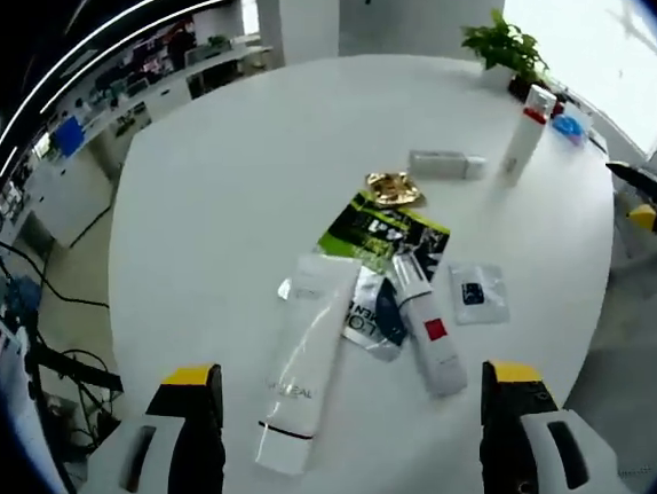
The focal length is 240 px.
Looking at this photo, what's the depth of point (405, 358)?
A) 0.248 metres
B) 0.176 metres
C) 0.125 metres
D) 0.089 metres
B
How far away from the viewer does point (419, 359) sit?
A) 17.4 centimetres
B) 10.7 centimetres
A
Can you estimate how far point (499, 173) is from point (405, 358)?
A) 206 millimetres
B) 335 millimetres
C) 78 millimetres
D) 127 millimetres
B
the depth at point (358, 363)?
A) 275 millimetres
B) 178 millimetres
B
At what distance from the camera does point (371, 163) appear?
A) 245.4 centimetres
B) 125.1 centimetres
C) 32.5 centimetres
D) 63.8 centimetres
C
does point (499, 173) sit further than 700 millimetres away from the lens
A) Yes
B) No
B
